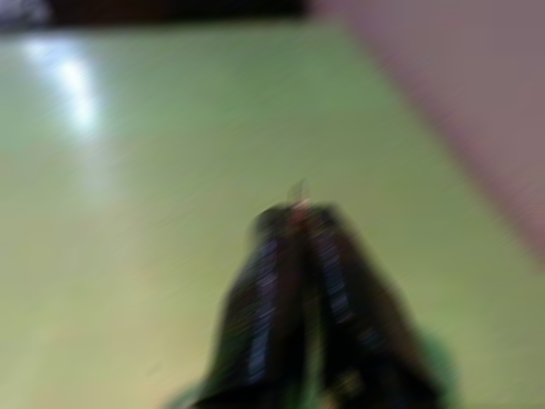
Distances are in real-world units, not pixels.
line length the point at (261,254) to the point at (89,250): 15.2 cm
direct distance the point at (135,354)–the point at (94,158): 15.1 cm
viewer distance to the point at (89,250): 18.5 cm
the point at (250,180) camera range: 22.5 cm
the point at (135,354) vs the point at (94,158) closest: the point at (135,354)
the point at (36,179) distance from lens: 22.5 cm
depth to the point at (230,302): 6.6 cm
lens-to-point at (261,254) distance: 6.8 cm
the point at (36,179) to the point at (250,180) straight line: 14.2 cm
